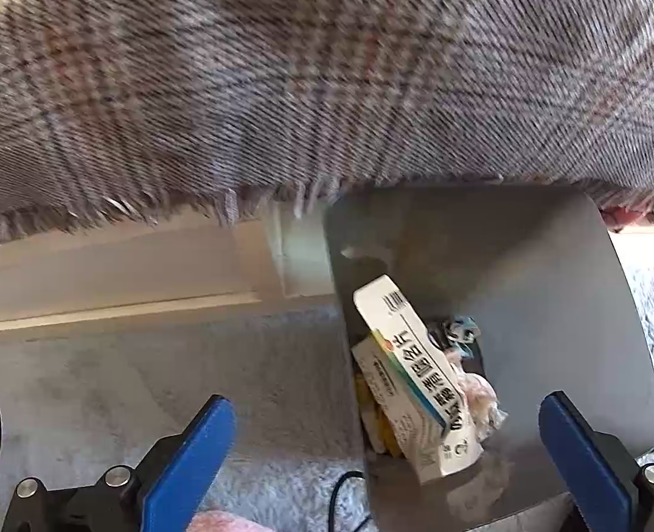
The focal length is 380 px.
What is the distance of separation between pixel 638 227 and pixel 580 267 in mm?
361

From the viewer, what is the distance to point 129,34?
0.097 m

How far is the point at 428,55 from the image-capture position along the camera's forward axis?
121 millimetres

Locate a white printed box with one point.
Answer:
(420, 380)

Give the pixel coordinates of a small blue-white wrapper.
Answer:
(459, 329)

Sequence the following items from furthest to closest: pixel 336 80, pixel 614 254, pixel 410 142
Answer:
1. pixel 614 254
2. pixel 410 142
3. pixel 336 80

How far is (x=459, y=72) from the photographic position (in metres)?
0.128

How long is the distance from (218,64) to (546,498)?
0.242 m

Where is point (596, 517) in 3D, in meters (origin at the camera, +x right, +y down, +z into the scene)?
(0.059, 0.057, 0.054)

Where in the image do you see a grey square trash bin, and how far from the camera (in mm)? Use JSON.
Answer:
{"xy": [571, 325], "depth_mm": 179}

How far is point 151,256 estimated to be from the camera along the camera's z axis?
12.59 inches

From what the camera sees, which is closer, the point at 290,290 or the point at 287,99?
the point at 287,99

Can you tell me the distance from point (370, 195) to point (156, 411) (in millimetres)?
334

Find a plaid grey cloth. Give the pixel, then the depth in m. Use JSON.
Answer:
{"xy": [327, 52], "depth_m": 0.118}

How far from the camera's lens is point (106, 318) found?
14.72 inches

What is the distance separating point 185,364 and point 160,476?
0.344m

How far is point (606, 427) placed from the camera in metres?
0.153

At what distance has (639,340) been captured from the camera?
0.171 metres

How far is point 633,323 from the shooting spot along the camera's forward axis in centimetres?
17.6

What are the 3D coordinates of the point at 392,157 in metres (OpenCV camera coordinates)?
(0.030, -0.053, 0.176)

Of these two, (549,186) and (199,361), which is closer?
(549,186)
